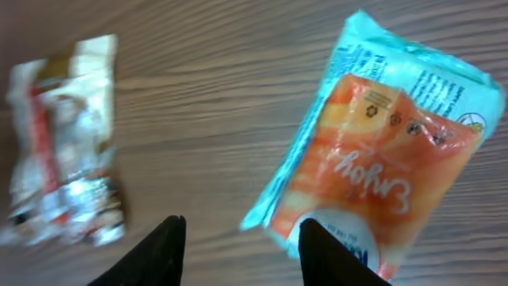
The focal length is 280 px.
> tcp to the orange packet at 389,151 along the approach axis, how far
0.8 in from the fingertips.
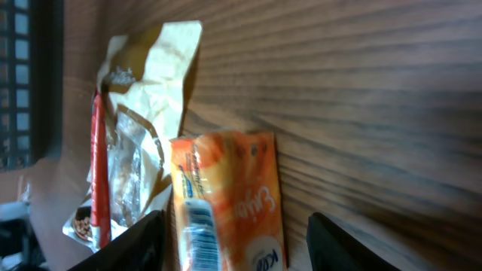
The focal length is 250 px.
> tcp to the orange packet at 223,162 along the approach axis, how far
0.4 in from the fingertips.
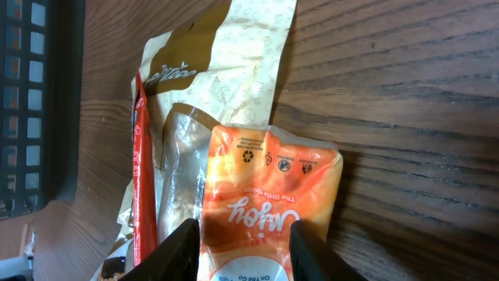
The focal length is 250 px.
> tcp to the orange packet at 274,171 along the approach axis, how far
0.3 in from the fingertips.
